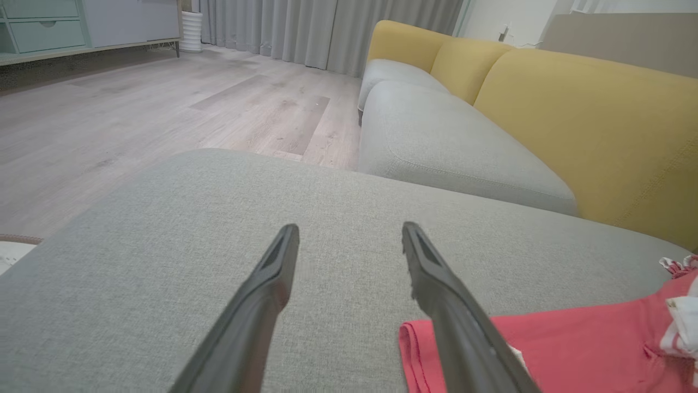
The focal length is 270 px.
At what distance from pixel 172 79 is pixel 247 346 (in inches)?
94.65

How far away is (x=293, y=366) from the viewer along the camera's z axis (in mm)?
188

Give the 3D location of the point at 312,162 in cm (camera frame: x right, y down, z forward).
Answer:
(-17.2, -21.7, 126.6)

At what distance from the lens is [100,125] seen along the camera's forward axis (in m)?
1.148

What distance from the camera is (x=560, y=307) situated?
10.74 inches

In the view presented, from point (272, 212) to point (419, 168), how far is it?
439 mm

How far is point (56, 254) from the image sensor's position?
23.0 centimetres

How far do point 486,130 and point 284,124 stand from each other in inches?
44.09

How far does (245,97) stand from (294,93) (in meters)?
0.471

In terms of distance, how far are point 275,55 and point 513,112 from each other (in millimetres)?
3217

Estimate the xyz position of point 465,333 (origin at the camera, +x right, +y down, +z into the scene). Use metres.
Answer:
(0.027, 0.029, 0.062)

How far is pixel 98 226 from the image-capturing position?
26.6 cm

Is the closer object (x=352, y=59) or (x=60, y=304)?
(x=60, y=304)

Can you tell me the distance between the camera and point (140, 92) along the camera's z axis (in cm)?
155.9

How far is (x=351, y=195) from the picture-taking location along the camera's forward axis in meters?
0.385

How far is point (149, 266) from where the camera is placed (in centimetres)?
23.1

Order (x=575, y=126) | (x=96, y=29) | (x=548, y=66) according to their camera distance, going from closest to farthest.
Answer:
(x=575, y=126)
(x=548, y=66)
(x=96, y=29)

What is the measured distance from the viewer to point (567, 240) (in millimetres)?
393

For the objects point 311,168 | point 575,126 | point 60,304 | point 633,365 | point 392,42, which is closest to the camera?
point 60,304

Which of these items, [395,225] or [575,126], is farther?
[575,126]

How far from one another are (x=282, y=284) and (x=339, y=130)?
5.627 feet

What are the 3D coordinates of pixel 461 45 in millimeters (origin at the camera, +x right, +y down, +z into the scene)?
(829, -1205, 1931)

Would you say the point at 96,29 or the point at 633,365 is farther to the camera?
the point at 96,29
